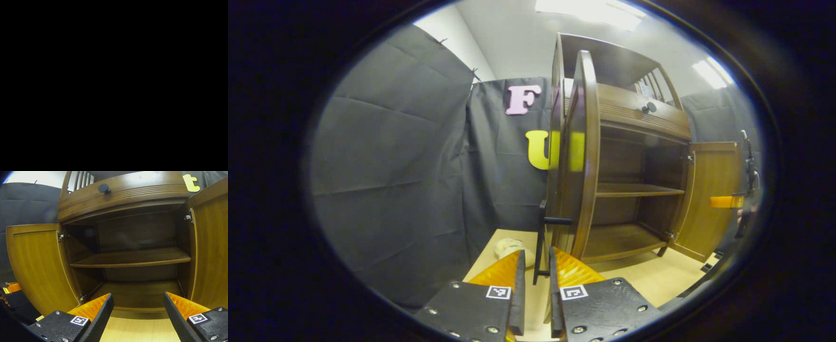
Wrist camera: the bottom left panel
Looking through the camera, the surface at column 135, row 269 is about seventy-three centimetres away.
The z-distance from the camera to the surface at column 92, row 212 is thirty-five centimetres.
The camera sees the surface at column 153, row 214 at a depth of fifty-five centimetres.
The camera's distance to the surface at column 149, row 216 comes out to fifty-seven centimetres.
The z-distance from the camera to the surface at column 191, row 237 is twenty-six centimetres.
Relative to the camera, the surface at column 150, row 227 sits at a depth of fifty-nine centimetres.
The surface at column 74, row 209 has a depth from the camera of thirty-seven centimetres.
